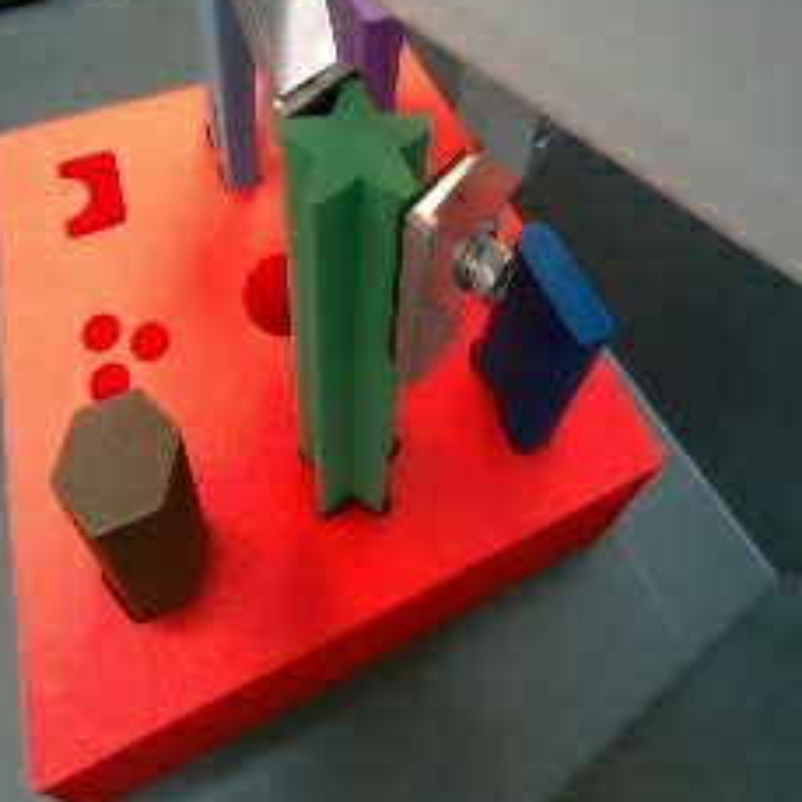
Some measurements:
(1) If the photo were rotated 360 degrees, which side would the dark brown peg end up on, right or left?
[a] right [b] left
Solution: [b] left
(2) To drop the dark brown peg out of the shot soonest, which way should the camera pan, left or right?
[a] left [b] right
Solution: [b] right
